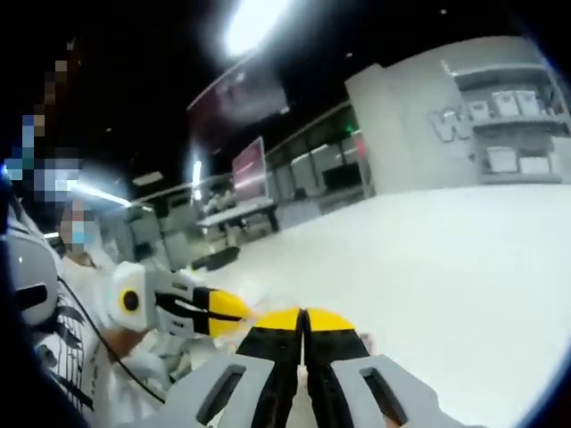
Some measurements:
| camera depth of pixel [405, 352] (cm) | 11.4 |
| pixel [258, 209] camera depth (cm) | 65.7 |
| camera proximity pixel [446, 201] vs pixel [313, 63] | pixel [446, 201] |
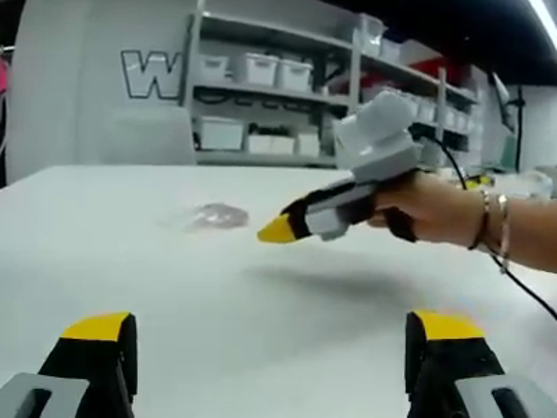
| camera depth of pixel [382, 99] (cm) | 23.8 |
| pixel [239, 314] camera depth (cm) | 23.7 |
| camera proximity pixel [184, 53] vs pixel [367, 386] | pixel [367, 386] |
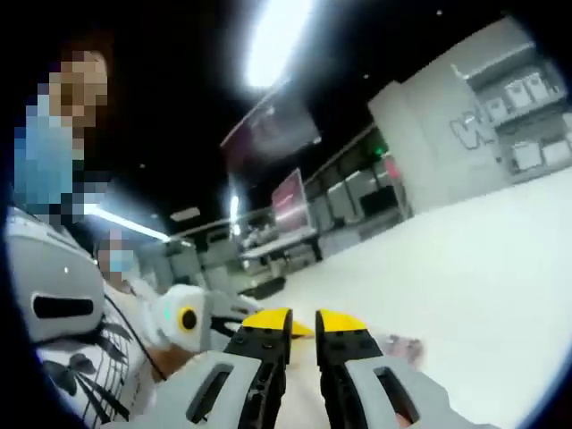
| camera depth of pixel [380, 341] (cm) | 16.6 |
| pixel [296, 365] camera depth (cm) | 17.1 |
| camera proximity pixel [424, 90] vs pixel [285, 123] | pixel [285, 123] |
